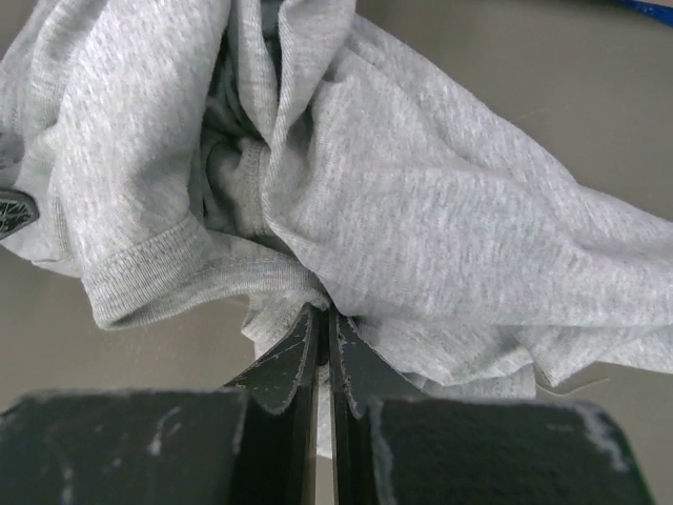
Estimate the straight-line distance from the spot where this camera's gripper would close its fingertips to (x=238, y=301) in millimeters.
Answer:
65

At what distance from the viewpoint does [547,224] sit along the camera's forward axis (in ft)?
0.44

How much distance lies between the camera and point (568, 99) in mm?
189

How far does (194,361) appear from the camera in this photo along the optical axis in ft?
0.65

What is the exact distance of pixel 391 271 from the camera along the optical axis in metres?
0.13

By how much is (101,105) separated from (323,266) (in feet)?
0.25

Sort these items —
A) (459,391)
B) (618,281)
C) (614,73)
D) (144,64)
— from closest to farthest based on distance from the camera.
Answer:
(144,64), (618,281), (459,391), (614,73)

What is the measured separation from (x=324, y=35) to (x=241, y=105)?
0.04m

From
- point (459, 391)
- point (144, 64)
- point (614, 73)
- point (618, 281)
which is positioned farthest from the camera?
point (614, 73)

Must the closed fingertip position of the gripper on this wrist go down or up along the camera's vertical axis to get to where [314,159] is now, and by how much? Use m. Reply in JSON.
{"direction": "up", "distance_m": 0.050}

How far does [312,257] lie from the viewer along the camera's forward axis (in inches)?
4.90

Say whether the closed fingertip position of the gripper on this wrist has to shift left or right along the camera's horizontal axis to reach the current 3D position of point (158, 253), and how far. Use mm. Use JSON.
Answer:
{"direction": "left", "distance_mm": 47}

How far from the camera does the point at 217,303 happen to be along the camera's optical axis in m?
0.20

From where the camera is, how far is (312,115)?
0.433ft

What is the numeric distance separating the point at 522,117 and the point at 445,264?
0.342ft

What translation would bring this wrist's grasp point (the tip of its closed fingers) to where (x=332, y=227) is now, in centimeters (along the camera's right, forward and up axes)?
(0.3, -2.4, 2.9)

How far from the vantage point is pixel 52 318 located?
0.666 ft

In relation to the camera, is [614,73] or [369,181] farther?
[614,73]

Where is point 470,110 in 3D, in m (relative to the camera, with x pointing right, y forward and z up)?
(0.051, 0.155, 0.055)

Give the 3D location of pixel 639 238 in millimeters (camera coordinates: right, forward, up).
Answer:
(115, 154, 7)

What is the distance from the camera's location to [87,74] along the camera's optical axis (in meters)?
0.12

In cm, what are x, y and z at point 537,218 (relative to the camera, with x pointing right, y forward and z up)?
(6.6, 13.4, 1.2)

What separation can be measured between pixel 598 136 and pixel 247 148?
0.523ft

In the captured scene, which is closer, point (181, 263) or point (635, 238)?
point (181, 263)

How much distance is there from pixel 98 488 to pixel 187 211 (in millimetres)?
104

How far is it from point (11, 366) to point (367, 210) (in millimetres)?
202

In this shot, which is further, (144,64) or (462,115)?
(462,115)
